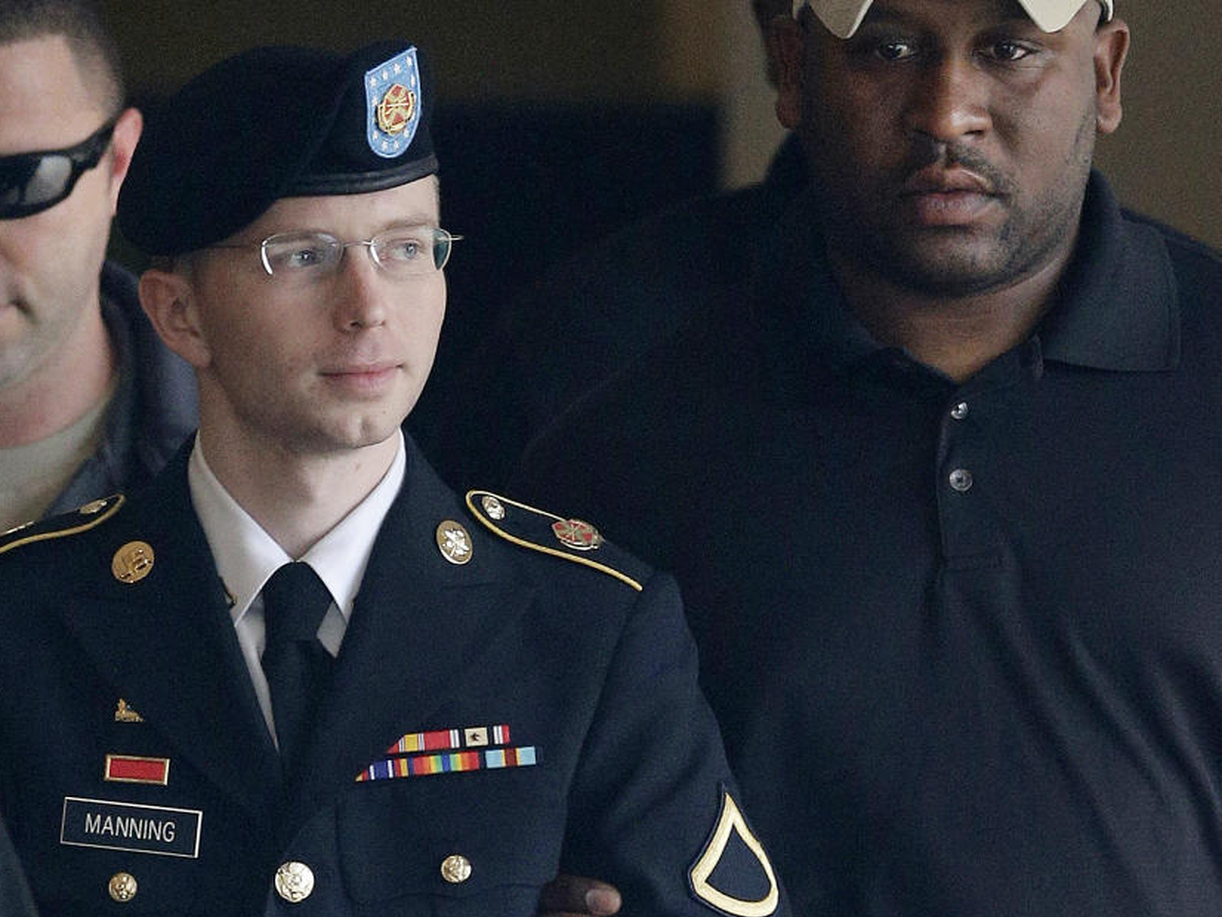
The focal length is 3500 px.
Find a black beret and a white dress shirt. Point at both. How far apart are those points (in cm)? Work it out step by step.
Black beret: pixel (274, 141), depth ≈ 176.3 cm
White dress shirt: pixel (267, 556), depth ≈ 178.8 cm
Gap across the image ≈ 21.0 cm
Depth gap = 178.8 − 176.3 = 2.5 cm
Total distance = √(gap across the image² + depth gap²) = √(21.0² + 2.5²) = 21.1 cm
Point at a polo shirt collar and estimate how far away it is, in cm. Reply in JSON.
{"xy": [1068, 335], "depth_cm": 198.5}
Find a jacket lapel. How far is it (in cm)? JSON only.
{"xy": [178, 645], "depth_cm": 179.8}
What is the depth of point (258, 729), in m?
1.769
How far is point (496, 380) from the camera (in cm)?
231.8
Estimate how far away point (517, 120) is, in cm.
245.7
